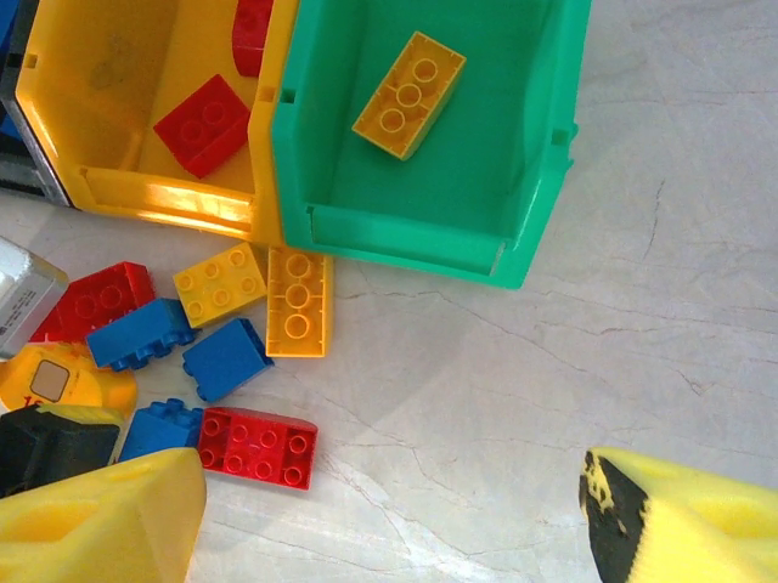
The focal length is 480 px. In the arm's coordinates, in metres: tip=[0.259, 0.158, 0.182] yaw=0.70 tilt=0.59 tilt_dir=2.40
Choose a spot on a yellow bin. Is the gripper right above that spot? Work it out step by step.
Yellow bin: at (110, 67)
Going straight down, the gripper lands at: (416, 394)
Offset right in the image ≈ -0.158 m
Offset up in the image ≈ 0.175 m
Image right, in the arm's axes = (cos(yaw), sin(yaw)) = (cos(0.70), sin(0.70)) = (0.765, 0.644)
Image up, in the arm's axes = (-sin(yaw), cos(yaw)) = (-0.644, 0.765)
Move = offset right × image right + offset up × image up = -0.158 × (0.765, 0.644) + 0.175 × (-0.644, 0.765) = (-0.234, 0.032) m
New position = tip + move = (0.259, 0.158) + (-0.234, 0.032) = (0.025, 0.190) m
Length of the move = √((-0.234)² + 0.032²) = 0.236 m
Lined up (within 0.02 m)? 0.236 ≥ 0.02, so no
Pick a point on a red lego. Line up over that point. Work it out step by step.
Red lego: at (249, 443)
Going straight down, the gripper lands at: (416, 394)
Offset right in the image ≈ -0.088 m
Offset up in the image ≈ -0.024 m
Image right, in the arm's axes = (cos(yaw), sin(yaw)) = (cos(0.70), sin(0.70)) = (0.765, 0.644)
Image up, in the arm's axes = (-sin(yaw), cos(yaw)) = (-0.644, 0.765)
Move = offset right × image right + offset up × image up = -0.088 × (0.765, 0.644) + (-0.024) × (-0.644, 0.765) = (-0.052, -0.075) m
New position = tip + move = (0.259, 0.158) + (-0.052, -0.075) = (0.207, 0.083) m
Length of the move = √((-0.052)² + (-0.075)²) = 0.091 m
Lined up before the move (within 0.02 m)? 0.091 ≥ 0.02, so no
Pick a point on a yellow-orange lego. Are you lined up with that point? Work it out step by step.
Yellow-orange lego: at (411, 96)
Going straight down, the gripper lands at: (416, 394)
Offset right in the image ≈ 0.001 m
Offset up in the image ≈ 0.158 m
Image right, in the arm's axes = (cos(yaw), sin(yaw)) = (cos(0.70), sin(0.70)) = (0.765, 0.644)
Image up, in the arm's axes = (-sin(yaw), cos(yaw)) = (-0.644, 0.765)
Move = offset right × image right + offset up × image up = 0.001 × (0.765, 0.644) + 0.158 × (-0.644, 0.765) = (-0.101, 0.122) m
New position = tip + move = (0.259, 0.158) + (-0.101, 0.122) = (0.158, 0.280) m
Length of the move = √((-0.101)² + 0.122²) = 0.158 m
Lined up (within 0.02 m)? 0.158 ≥ 0.02, so no
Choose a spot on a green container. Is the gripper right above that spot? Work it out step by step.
Green container: at (463, 209)
Going straight down, the gripper lands at: (416, 394)
Offset right in the image ≈ 0.028 m
Offset up in the image ≈ 0.102 m
Image right, in the arm's axes = (cos(yaw), sin(yaw)) = (cos(0.70), sin(0.70)) = (0.765, 0.644)
Image up, in the arm's axes = (-sin(yaw), cos(yaw)) = (-0.644, 0.765)
Move = offset right × image right + offset up × image up = 0.028 × (0.765, 0.644) + 0.102 × (-0.644, 0.765) = (-0.044, 0.096) m
New position = tip + move = (0.259, 0.158) + (-0.044, 0.096) = (0.215, 0.254) m
Length of the move = √((-0.044)² + 0.096²) = 0.106 m
Lined up (within 0.02 m)? 0.106 ≥ 0.02, so no
